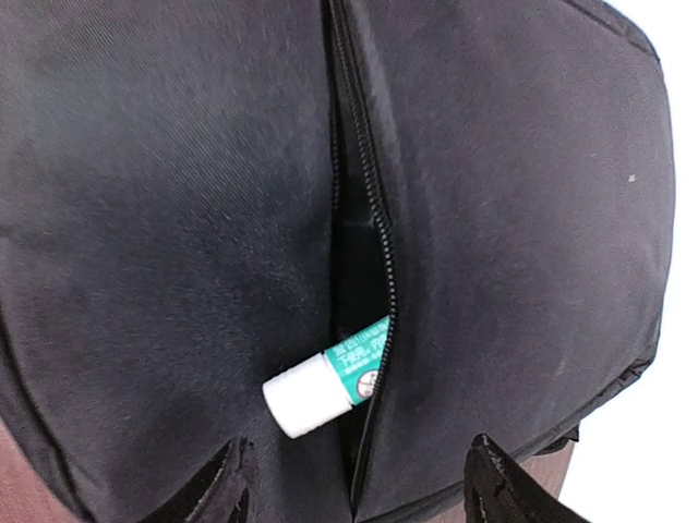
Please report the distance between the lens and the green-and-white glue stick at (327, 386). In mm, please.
About 99 mm.
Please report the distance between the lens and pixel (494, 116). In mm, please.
About 105 mm.
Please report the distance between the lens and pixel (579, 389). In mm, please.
About 169 mm.
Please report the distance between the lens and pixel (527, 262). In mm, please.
About 118 mm.
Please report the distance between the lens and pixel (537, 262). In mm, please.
About 121 mm.
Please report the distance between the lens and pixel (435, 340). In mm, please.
About 108 mm.
